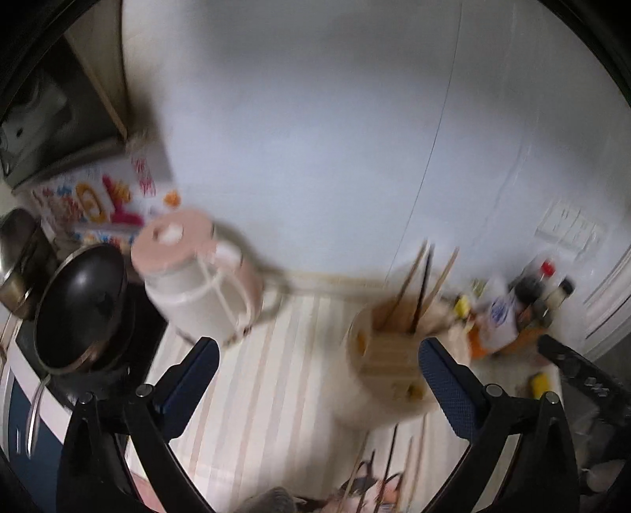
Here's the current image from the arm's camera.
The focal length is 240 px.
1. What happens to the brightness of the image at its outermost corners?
The top corners go black
2. Is the cream utensil holder at [389, 355] set back farther from the camera than the pink-lidded kettle at [197, 284]?
no
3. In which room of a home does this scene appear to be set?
Kitchen
4. Find the depth of the spot at [255, 438].
approximately 30.8 centimetres
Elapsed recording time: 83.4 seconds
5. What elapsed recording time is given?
83.4 seconds
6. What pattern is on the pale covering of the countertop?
It has light brown and cream stripes.
